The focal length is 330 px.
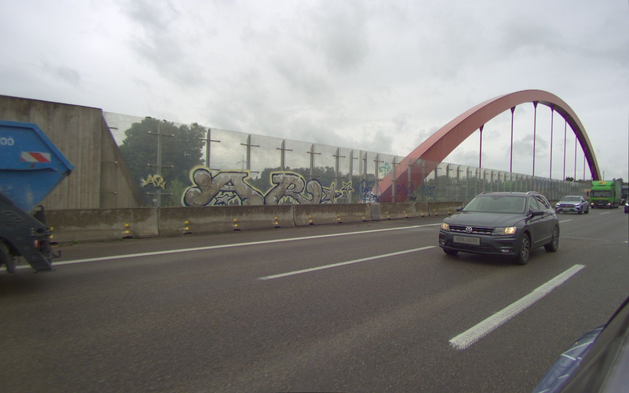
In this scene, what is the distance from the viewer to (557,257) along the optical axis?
25.9 feet

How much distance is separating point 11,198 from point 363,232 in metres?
10.5

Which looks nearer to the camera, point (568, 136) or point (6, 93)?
point (6, 93)

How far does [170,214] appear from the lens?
39.1 feet

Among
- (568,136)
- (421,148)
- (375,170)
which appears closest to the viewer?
(375,170)

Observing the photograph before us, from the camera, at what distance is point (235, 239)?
10.7m

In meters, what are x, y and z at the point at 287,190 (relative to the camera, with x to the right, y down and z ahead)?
(-1.17, -0.10, 16.58)

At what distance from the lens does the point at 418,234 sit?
12.3m

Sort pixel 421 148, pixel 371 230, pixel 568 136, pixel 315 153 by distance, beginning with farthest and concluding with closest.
pixel 568 136
pixel 421 148
pixel 315 153
pixel 371 230

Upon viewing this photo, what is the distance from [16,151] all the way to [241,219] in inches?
360

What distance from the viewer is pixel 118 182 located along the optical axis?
12.0 m

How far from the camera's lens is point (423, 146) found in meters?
27.3

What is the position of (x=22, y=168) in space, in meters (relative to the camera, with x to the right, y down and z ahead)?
(-4.28, -0.34, 4.84)

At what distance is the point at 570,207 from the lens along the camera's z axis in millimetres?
28867

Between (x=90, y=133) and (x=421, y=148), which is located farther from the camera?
(x=421, y=148)

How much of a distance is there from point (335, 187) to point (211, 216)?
26.5 feet

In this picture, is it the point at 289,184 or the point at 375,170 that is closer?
the point at 289,184

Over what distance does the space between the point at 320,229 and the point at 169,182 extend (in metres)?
6.50

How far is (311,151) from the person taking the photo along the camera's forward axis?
17.4 m

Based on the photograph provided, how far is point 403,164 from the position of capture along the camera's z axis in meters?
25.4

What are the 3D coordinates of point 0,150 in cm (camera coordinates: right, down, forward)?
(-444, -58, 467)

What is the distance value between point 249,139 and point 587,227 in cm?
1620

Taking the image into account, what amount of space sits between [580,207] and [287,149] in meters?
27.7
